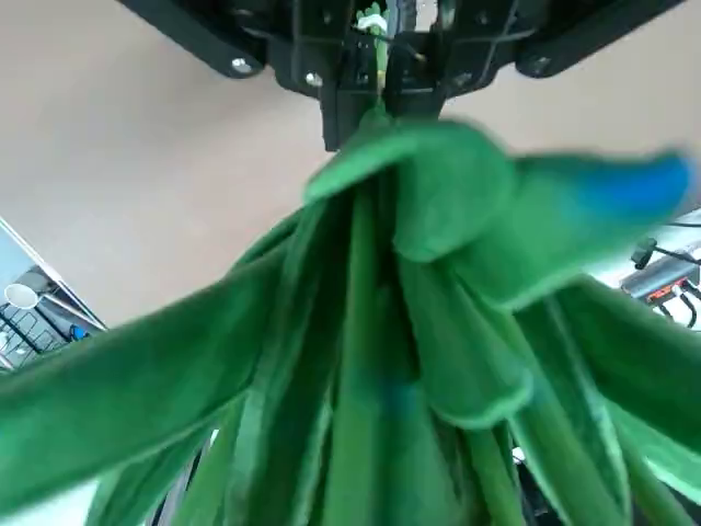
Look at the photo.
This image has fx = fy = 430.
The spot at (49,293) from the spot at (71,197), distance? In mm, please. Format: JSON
{"answer_mm": 998}
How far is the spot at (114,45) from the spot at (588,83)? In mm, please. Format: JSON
{"answer_mm": 526}
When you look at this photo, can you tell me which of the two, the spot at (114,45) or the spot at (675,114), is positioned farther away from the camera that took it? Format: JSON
{"answer": "spot at (675,114)"}
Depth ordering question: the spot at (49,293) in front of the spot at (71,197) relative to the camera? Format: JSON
{"answer": false}
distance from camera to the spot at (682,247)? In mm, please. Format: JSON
{"answer_mm": 582}
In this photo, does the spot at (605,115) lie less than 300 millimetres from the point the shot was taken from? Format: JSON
{"answer": false}
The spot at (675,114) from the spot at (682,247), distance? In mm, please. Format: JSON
{"answer_mm": 187}
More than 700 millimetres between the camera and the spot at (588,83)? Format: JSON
{"answer": false}
